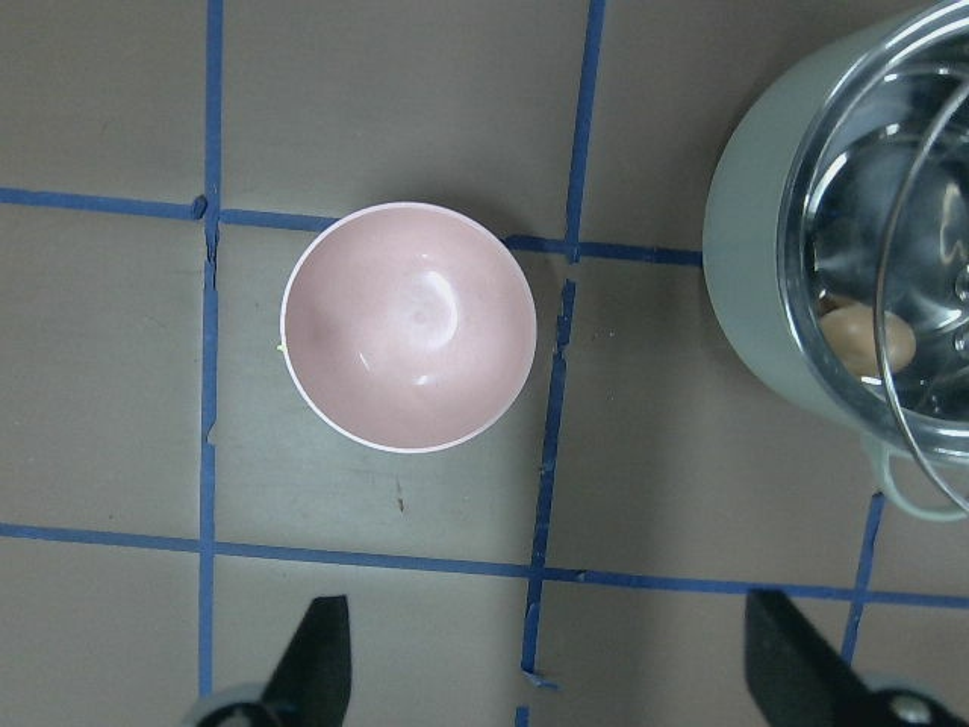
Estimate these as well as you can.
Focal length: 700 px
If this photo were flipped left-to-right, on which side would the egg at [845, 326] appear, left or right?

left

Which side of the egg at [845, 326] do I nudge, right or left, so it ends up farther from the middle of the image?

left

